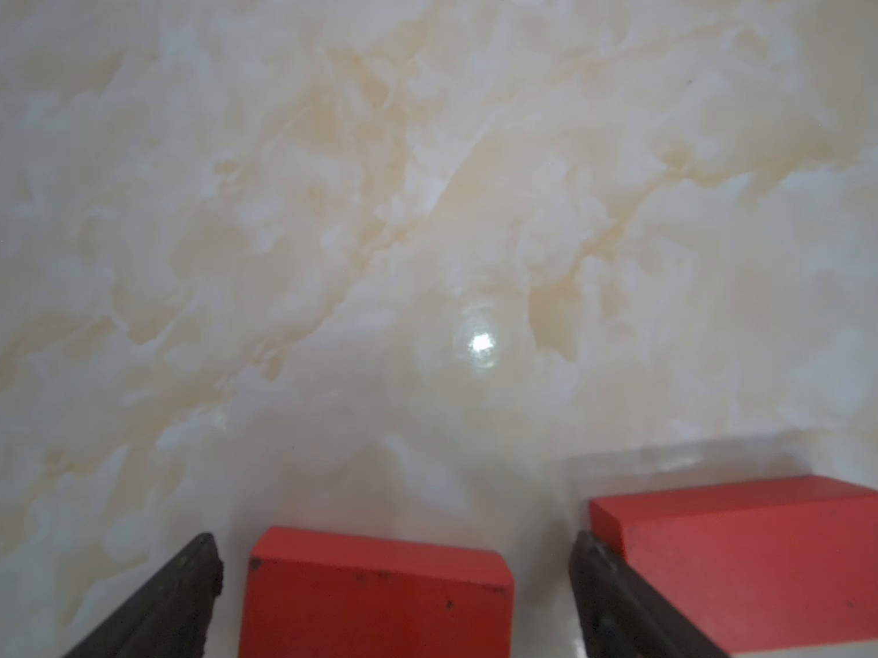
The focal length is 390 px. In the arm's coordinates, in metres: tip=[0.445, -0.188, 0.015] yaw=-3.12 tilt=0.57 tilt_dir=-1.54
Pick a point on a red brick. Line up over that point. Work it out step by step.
Red brick: at (377, 617)
Where the gripper would land: (397, 556)
Error right in the picture ≈ -0.005 m
Error up in the picture ≈ -0.009 m
Picture right, in the arm's axes = (cos(yaw), sin(yaw)) = (cos(-3.12), sin(-3.12)) = (-1.000, -0.022)
Picture up, in the arm's axes = (-sin(yaw), cos(yaw)) = (0.022, -1.000)
Move = error right × picture right + error up × picture up = -0.005 × (-1.000, -0.022) + (-0.009) × (0.022, -1.000) = (0.005, 0.009) m
Goal = tip + move = (0.445, -0.188) + (0.005, 0.009) = (0.450, -0.179) m
Length of the move = √(0.005² + 0.009²) = 0.010 m
Already lined up (within 0.02 m)? 0.010 < 0.02, so yes
